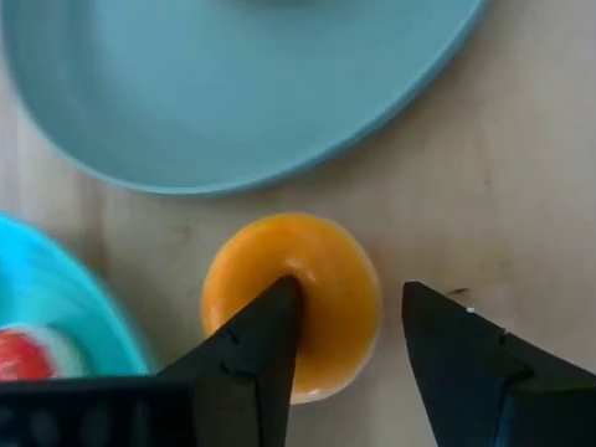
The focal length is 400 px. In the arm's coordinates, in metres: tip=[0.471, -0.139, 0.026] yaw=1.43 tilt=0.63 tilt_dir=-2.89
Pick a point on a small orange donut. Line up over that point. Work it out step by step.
Small orange donut: pixel (335, 293)
Where the gripper would land: (356, 299)
Error right in the picture ≈ -0.003 m
Error up in the picture ≈ 0.001 m
Picture right, in the arm's axes = (cos(yaw), sin(yaw)) = (cos(1.43), sin(1.43)) = (0.140, 0.990)
Picture up, in the arm's axes = (-sin(yaw), cos(yaw)) = (-0.990, 0.140)
Move = error right × picture right + error up × picture up = -0.003 × (0.140, 0.990) + 0.001 × (-0.990, 0.140) = (-0.001, -0.003) m
New position = tip + move = (0.471, -0.139) + (-0.001, -0.003) = (0.470, -0.142) m
Length of the move = √((-0.001)² + (-0.003)²) = 0.003 m
Lined up before the move (within 0.02 m)? 0.003 < 0.02, so yes
